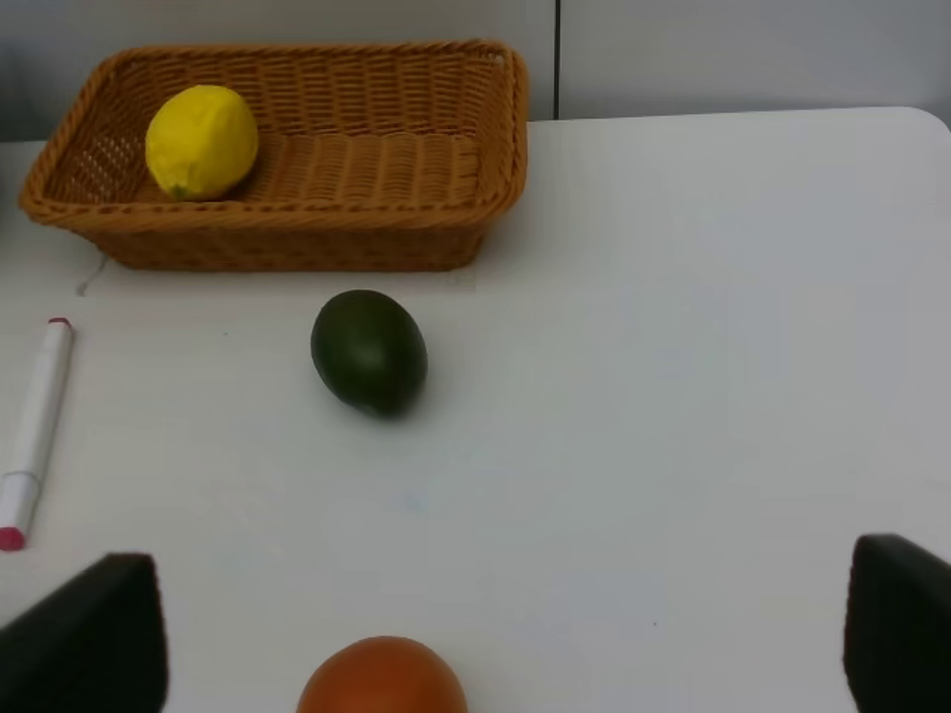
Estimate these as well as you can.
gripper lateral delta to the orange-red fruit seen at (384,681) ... 4 cm left
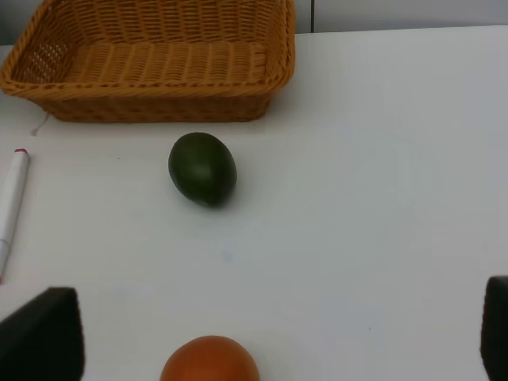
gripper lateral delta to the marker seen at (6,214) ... 24 cm left
